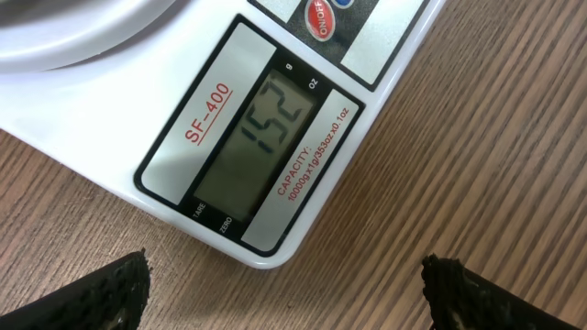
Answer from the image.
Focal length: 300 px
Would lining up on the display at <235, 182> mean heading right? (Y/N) N
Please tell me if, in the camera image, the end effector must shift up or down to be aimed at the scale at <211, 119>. Needs to go up.
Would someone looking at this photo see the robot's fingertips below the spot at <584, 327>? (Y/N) N.
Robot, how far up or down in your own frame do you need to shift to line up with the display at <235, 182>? Moving 0.8 inches up aligns it.
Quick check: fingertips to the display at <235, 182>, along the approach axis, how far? Looks like 0.8 inches.
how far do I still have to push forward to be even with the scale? Around 1.0 inches forward.
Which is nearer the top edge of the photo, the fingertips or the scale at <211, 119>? The scale at <211, 119> is closer to the top edge than the fingertips.
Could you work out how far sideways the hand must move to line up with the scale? Something like 1.1 inches to the left.
